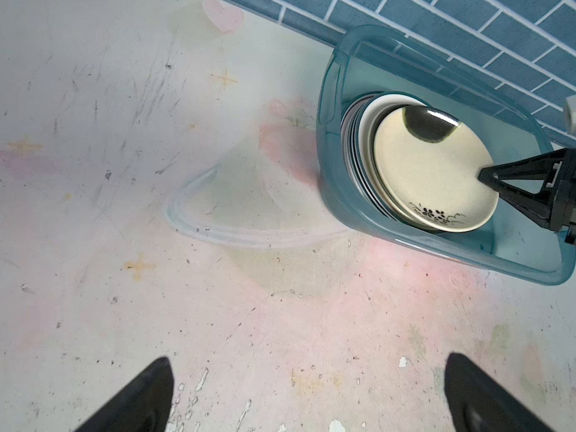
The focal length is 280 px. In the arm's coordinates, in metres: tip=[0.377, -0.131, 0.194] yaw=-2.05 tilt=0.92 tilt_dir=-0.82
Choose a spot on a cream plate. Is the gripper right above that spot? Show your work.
Cream plate: at (427, 172)
Going straight down, the gripper lands at: (227, 334)
Gap right in the picture ~ 0.199 m
Gap up in the picture ~ 0.161 m
Picture right, in the arm's axes = (cos(yaw), sin(yaw)) = (cos(-2.05), sin(-2.05)) = (-0.461, -0.887)
Picture up, in the arm's axes = (-sin(yaw), cos(yaw)) = (0.887, -0.461)
Move = gap right * picture right + gap up * picture up = 0.199 * (-0.461, -0.887) + 0.161 * (0.887, -0.461) = (0.051, -0.251) m
Target = tip + move = (0.377, -0.131) + (0.051, -0.251) = (0.428, -0.382) m
Length of the move = sqrt(0.051**2 + (-0.251)**2) = 0.256 m
Lined up (within 0.02 m)? 0.256 >= 0.02, so no
